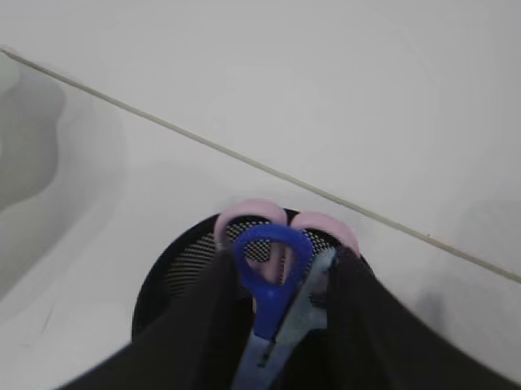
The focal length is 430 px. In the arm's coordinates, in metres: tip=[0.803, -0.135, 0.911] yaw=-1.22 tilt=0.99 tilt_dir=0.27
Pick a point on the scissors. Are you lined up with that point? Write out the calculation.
Scissors: pixel (271, 275)
Where the gripper would land if lowered straight down: (270, 293)
Error right in the picture: about 0.001 m
Error up in the picture: about 0.006 m
Picture right, in the arm's axes = (cos(yaw), sin(yaw)) = (cos(-1.22), sin(-1.22)) = (0.344, -0.939)
Picture up, in the arm's axes = (-sin(yaw), cos(yaw)) = (0.939, 0.344)
Move = error right * picture right + error up * picture up = 0.001 * (0.344, -0.939) + 0.006 * (0.939, 0.344) = (0.006, 0.001) m
Goal = tip + move = (0.803, -0.135) + (0.006, 0.001) = (0.809, -0.134) m
Distance to move = sqrt(0.006^2 + 0.001^2) = 0.006 m
Lined up (within 0.02 m)? 0.006 < 0.02, so yes
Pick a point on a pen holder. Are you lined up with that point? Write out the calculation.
Pen holder: pixel (178, 271)
Where the gripper would land if lowered straight down: (270, 293)
Error right in the picture: about -0.031 m
Error up in the picture: about 0.009 m
Picture right, in the arm's axes = (cos(yaw), sin(yaw)) = (cos(-1.22), sin(-1.22)) = (0.344, -0.939)
Picture up, in the arm's axes = (-sin(yaw), cos(yaw)) = (0.939, 0.344)
Move = error right * picture right + error up * picture up = -0.031 * (0.344, -0.939) + 0.009 * (0.939, 0.344) = (-0.002, 0.032) m
Goal = tip + move = (0.803, -0.135) + (-0.002, 0.032) = (0.801, -0.103) m
Distance to move = sqrt((-0.002)^2 + 0.032^2) = 0.032 m
Lined up (within 0.02 m)? 0.032 >= 0.02, so no
